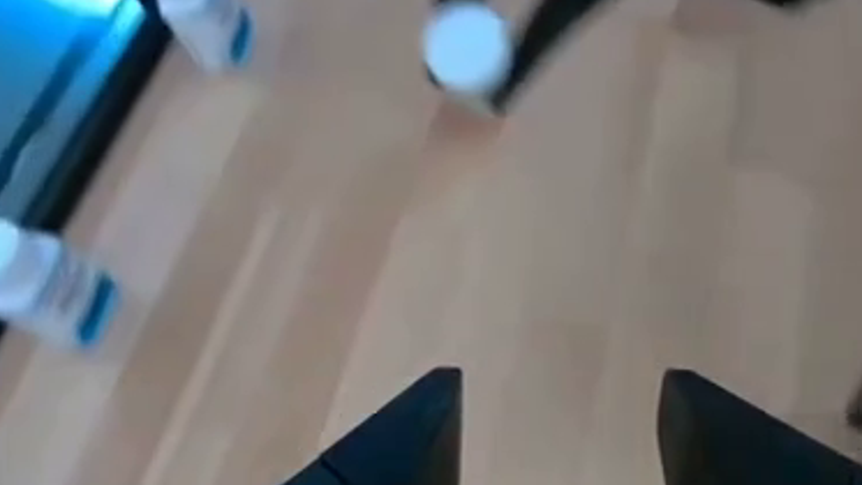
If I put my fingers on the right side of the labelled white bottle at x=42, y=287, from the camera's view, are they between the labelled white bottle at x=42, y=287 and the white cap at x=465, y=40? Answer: Yes
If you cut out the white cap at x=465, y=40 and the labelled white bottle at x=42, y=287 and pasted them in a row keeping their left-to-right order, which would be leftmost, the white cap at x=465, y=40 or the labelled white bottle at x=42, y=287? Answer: The labelled white bottle
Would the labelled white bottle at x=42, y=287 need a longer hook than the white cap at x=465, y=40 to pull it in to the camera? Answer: Yes
